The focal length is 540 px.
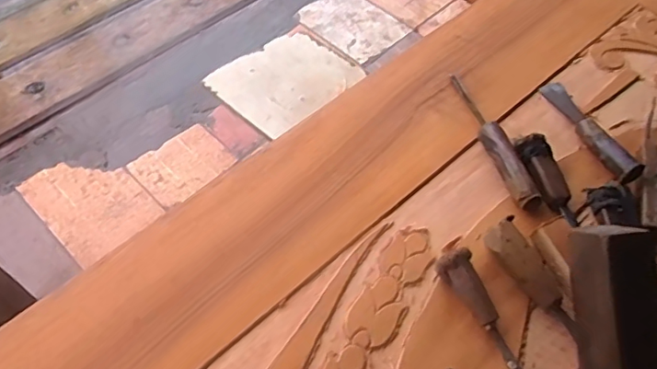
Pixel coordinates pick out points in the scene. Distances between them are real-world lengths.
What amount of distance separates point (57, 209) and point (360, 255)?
1381 millimetres

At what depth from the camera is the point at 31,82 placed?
6.886 feet

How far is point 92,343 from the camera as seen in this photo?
0.570 metres

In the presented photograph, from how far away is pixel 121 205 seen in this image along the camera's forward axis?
170.9cm

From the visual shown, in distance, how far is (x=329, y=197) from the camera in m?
0.685

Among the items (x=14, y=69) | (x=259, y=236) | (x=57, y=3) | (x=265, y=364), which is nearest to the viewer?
(x=265, y=364)

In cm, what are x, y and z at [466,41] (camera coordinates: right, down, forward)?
(21.4, -22.0, 84.4)

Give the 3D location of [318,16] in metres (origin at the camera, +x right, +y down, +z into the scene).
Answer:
(-0.042, -0.699, 2.249)

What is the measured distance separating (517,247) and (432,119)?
0.242m

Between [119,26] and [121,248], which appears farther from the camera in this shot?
[119,26]

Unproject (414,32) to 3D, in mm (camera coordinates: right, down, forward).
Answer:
(349, -618, 2217)

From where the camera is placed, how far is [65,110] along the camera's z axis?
1964mm

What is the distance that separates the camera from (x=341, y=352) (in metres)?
0.575

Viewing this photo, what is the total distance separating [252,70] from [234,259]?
0.340m

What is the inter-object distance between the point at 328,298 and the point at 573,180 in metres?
0.360

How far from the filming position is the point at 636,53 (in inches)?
33.06

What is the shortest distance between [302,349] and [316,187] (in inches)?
8.28

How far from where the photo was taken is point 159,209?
1722mm

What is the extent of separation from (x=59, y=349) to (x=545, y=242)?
554 mm

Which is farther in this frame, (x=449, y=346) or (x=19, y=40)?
(x=19, y=40)

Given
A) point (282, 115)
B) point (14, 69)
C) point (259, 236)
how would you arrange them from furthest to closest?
1. point (14, 69)
2. point (282, 115)
3. point (259, 236)

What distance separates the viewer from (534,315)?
0.603 m

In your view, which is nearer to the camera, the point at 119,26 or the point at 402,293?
the point at 402,293
